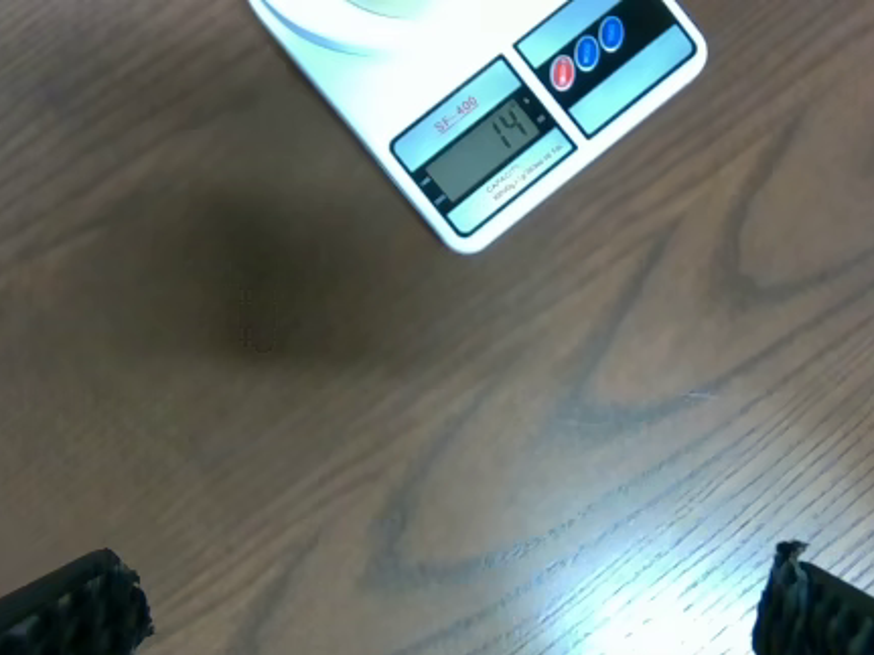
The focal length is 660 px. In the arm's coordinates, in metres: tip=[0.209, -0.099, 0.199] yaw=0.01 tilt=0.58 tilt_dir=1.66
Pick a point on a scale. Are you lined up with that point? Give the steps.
Scale: at (485, 90)
Where the gripper would land: (472, 493)
Gap right in the image ≈ 0.005 m
Gap up in the image ≈ 0.181 m
Image right, in the arm's axes = (cos(yaw), sin(yaw)) = (cos(0.01), sin(0.01)) = (1.000, 0.010)
Image up, in the arm's axes = (-sin(yaw), cos(yaw)) = (-0.010, 1.000)
Move = gap right × image right + gap up × image up = 0.005 × (1.000, 0.010) + 0.181 × (-0.010, 1.000) = (0.003, 0.181) m
Goal = tip + move = (0.209, -0.099) + (0.003, 0.181) = (0.212, 0.082) m
Length of the move = √(0.003² + 0.181²) = 0.181 m
Lined up (within 0.02 m)? 0.181 ≥ 0.02, so no
